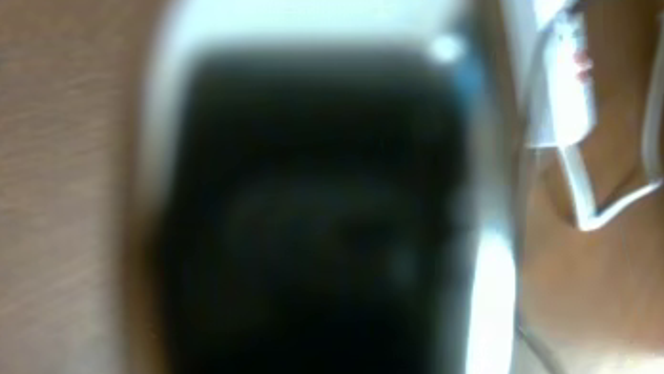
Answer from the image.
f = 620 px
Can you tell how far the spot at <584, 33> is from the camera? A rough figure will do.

About 51 centimetres.

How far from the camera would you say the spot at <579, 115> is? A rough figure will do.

About 43 centimetres.

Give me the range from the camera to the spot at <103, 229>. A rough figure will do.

About 20 centimetres.

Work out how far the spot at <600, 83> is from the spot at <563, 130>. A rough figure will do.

About 15 centimetres.

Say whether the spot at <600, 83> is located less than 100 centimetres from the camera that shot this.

Yes.

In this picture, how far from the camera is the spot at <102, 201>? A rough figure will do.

About 20 centimetres.

